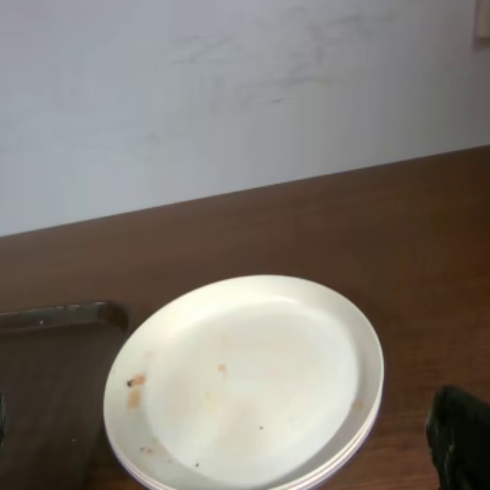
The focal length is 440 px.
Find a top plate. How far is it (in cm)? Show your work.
Location: (245, 381)
Edge pixels: (106, 382), (383, 382)
Apparent size = 383 − 106 = 277 px
Physical size ≈ 18.5 cm
Distance from the camera = focal length × physical size / apparent size = 440 × 18.5 / 277 = 29.4 cm
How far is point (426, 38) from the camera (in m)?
0.530
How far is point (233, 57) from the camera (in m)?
0.537
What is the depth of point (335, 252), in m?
0.443
